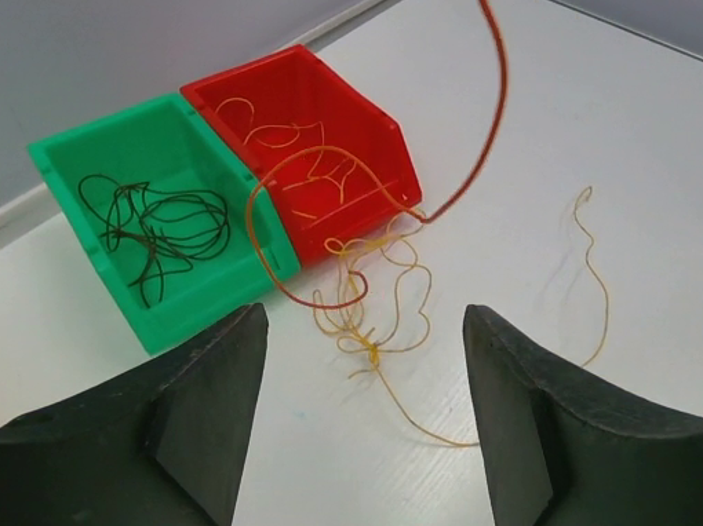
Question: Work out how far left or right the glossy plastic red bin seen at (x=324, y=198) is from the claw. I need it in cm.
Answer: My estimate is 4.7 centimetres left.

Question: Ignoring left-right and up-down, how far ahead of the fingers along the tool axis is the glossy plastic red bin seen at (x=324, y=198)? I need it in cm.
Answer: It's 25.4 centimetres.

